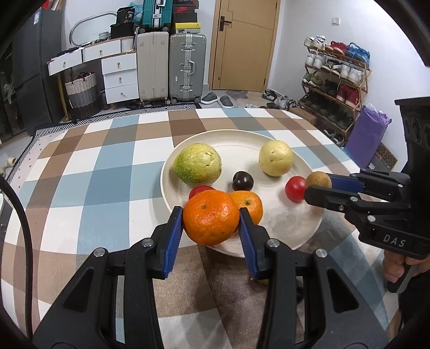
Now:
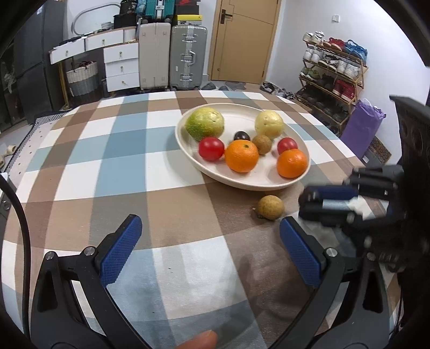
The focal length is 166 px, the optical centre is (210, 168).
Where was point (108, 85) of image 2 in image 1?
[107, 97]
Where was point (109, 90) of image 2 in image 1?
[108, 102]
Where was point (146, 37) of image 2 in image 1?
[144, 47]
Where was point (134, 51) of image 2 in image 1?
[132, 61]
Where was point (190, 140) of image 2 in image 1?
[180, 184]
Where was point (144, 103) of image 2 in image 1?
[133, 129]
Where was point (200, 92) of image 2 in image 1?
[197, 111]
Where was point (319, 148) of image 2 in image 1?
hidden
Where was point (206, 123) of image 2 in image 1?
[197, 168]
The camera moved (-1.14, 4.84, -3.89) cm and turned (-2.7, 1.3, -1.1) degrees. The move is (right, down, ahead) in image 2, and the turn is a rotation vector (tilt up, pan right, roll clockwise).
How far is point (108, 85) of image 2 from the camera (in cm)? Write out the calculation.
Match in image 1: (107, 97)
Lens distortion: too large to triangulate
Depth ≈ 127.4 cm
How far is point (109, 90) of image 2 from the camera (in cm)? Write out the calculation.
Match in image 1: (108, 102)
Lens distortion: too large to triangulate
Depth ≈ 130.7 cm
